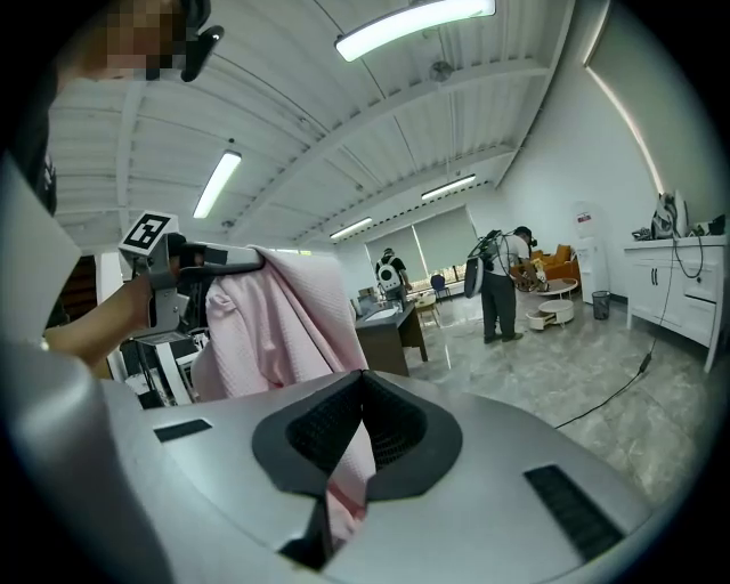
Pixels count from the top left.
* **pixel [235, 173] z distance from camera (feet):** 5.3
* **depth of pixel [493, 361] (feet):** 4.6
* **pixel [440, 331] distance from viewpoint (feet):** 8.8
* **farther item, pixel [435, 233] vs pixel [505, 350]:** pixel [435, 233]
* **pixel [422, 211] distance to camera (feet):** 14.2
* **camera range to pixel [426, 208] (feet):** 14.1
